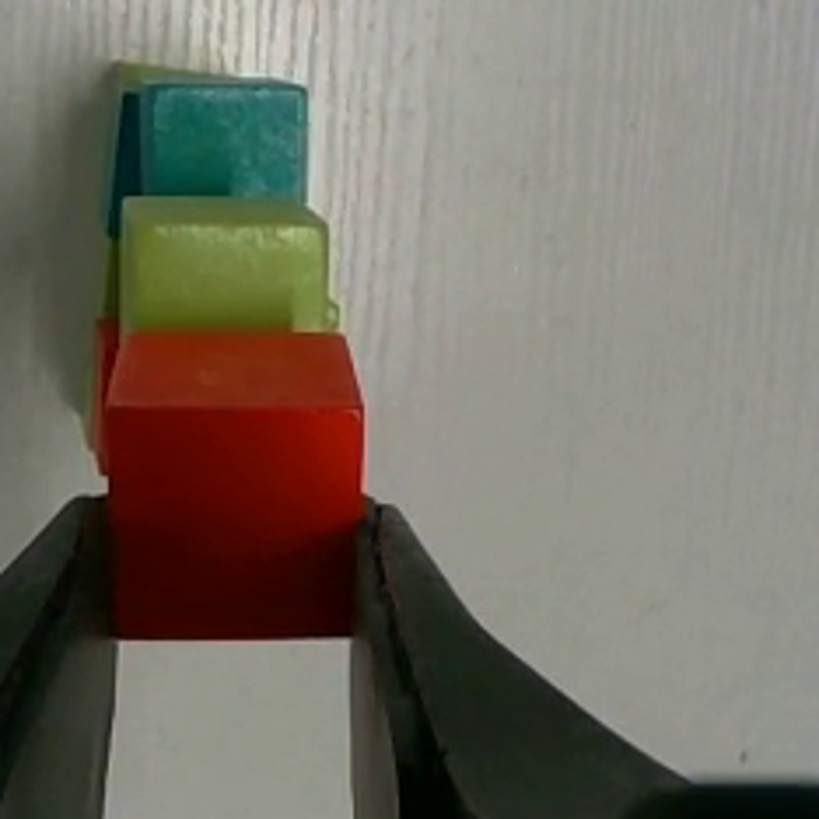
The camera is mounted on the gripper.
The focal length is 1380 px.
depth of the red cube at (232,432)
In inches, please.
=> 5.2 inches.
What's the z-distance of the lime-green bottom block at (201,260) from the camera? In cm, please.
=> 16.3 centimeters.
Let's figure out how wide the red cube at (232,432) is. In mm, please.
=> 25 millimeters.
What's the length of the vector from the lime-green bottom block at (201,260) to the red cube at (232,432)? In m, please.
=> 0.035 meters.
